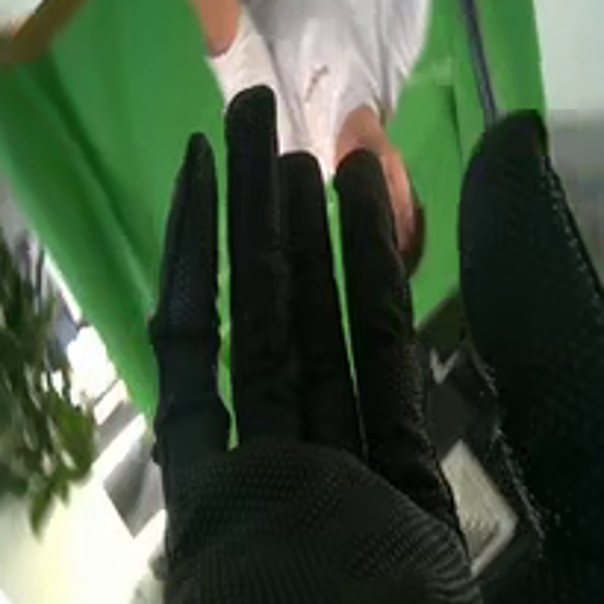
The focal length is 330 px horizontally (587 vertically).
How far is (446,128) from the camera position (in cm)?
138.2

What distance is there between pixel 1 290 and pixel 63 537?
3.363ft

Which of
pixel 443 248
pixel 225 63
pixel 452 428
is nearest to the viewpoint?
pixel 225 63

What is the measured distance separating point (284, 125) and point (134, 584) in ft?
9.549

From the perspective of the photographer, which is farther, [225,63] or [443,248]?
[443,248]

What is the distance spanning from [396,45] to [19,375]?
2423 mm

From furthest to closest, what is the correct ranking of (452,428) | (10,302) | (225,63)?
(452,428)
(10,302)
(225,63)

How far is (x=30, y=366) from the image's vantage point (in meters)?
2.075

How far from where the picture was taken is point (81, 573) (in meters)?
2.344

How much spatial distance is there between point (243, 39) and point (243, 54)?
0.051 ft

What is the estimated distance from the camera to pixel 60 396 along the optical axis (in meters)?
2.200

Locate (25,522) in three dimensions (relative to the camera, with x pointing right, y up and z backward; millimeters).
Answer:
(-1758, -789, -2079)

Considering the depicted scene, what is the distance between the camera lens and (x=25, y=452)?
6.730 feet

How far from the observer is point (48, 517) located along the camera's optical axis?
219.0 cm

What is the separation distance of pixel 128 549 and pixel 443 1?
313.8cm

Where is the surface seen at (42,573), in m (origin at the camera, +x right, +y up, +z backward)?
(-1.662, -0.977, -2.102)

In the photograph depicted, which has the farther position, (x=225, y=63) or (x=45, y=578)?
(x=45, y=578)

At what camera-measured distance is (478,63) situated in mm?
454

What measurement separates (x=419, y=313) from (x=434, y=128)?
55.1 cm

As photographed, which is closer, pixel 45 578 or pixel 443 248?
pixel 443 248

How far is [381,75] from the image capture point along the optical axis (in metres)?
0.781

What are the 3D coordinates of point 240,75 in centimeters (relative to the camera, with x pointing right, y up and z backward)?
(-12.6, 25.9, -66.9)

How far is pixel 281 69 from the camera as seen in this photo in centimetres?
71.4
